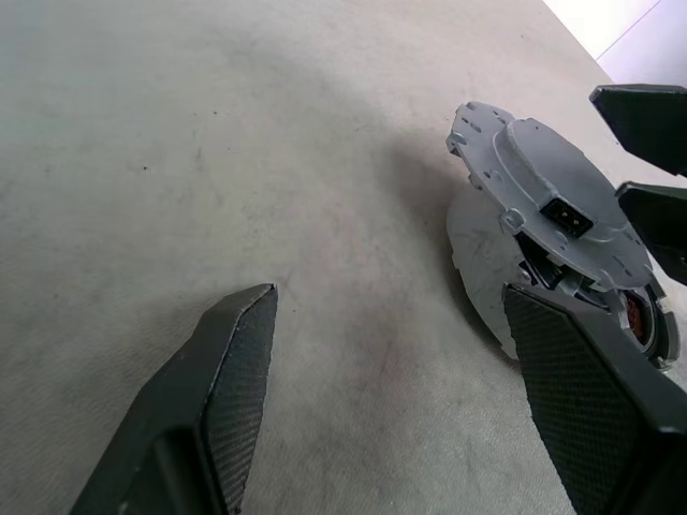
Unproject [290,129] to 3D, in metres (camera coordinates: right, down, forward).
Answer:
(-0.019, -0.046, 0.143)

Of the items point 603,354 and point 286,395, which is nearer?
point 603,354

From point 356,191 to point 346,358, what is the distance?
62 mm

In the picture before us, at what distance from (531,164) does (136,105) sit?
12.1 centimetres

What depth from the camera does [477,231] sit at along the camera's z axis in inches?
5.48

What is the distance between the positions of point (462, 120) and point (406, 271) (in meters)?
0.063

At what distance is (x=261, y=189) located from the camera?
123 millimetres

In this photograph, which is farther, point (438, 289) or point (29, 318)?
point (438, 289)

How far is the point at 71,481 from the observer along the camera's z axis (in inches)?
2.66

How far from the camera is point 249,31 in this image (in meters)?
0.163

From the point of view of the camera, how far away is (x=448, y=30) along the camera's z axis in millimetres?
286

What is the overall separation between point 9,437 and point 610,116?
0.221 meters

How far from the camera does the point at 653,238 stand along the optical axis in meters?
0.134

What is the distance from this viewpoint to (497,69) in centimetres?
29.5

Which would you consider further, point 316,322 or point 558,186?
point 558,186

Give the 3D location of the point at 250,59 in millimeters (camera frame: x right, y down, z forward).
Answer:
(-35, -75, 153)

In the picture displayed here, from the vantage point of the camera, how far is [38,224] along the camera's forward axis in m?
0.087

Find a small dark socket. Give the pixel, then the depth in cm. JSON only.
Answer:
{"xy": [566, 214], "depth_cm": 13.1}
